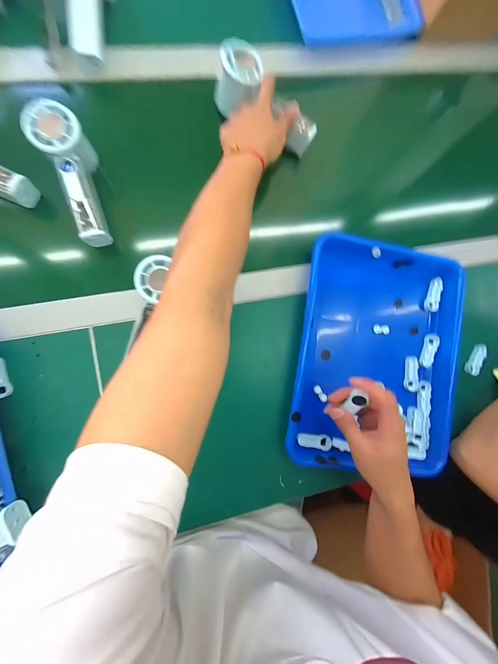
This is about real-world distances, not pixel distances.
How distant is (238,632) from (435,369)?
1.300 ft

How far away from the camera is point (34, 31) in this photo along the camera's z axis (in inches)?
13.92

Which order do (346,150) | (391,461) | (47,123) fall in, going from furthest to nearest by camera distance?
(346,150) > (47,123) > (391,461)

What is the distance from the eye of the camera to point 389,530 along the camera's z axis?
0.919ft

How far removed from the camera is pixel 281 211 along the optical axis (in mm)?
1306

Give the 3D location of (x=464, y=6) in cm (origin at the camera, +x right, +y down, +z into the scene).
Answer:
(31.8, -48.0, 36.0)

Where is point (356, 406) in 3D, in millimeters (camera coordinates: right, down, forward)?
(121, 84, 277)

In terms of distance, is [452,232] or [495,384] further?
[452,232]

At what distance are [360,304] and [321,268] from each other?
3.54 inches

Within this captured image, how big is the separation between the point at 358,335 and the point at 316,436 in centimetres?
16.7

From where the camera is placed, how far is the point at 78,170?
11.84 inches

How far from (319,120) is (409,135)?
351 mm

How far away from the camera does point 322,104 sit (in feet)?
3.130

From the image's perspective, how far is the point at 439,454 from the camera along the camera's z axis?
36.1 cm

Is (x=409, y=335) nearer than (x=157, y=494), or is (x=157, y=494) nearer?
(x=157, y=494)

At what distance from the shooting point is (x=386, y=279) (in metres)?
0.382

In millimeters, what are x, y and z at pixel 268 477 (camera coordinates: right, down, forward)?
(30, 220, 370)

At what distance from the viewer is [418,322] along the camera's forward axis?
391 mm

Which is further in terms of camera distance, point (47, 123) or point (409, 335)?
point (409, 335)

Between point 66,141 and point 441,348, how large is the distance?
1.892 feet

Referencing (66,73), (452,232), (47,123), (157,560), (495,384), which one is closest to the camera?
(157,560)

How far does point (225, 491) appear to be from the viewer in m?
0.365

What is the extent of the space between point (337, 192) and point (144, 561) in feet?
4.547
